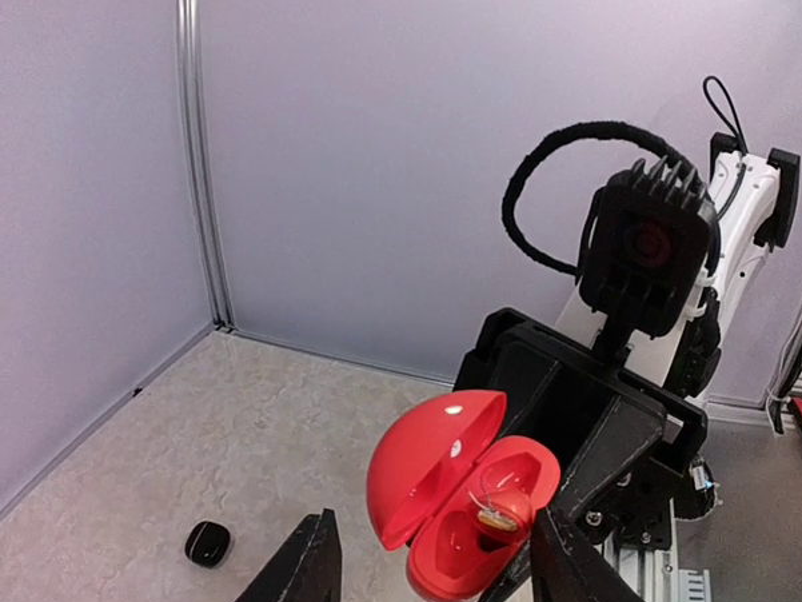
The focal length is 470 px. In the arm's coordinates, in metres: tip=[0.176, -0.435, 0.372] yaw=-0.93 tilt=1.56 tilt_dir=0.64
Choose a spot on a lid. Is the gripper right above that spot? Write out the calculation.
Lid: at (425, 455)
Spot straight below the gripper: (434, 532)
Offset right in the picture ~ -0.002 m
Offset up in the picture ~ 0.007 m
Picture right, in the arm's axes = (cos(yaw), sin(yaw)) = (cos(-0.93), sin(-0.93)) = (0.598, -0.802)
Picture up, in the arm's axes = (-sin(yaw), cos(yaw)) = (0.802, 0.598)
Move = offset right * picture right + offset up * picture up = -0.002 * (0.598, -0.802) + 0.007 * (0.802, 0.598) = (0.004, 0.006) m
Target = tip + move = (0.176, -0.435) + (0.004, 0.006) = (0.180, -0.429) m
Length of the move = sqrt(0.004**2 + 0.006**2) = 0.007 m
Lined up (within 0.02 m)? 0.007 < 0.02, so yes
